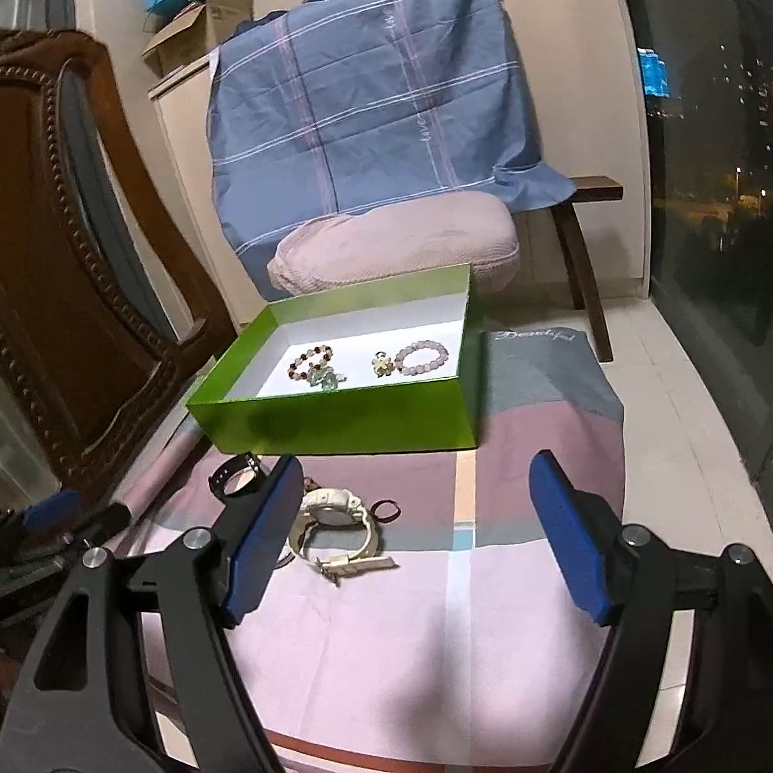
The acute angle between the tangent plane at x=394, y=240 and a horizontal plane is 3°.
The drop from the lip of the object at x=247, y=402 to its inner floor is 7.0 centimetres.
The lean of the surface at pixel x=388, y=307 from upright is 9°.
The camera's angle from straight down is 54°.
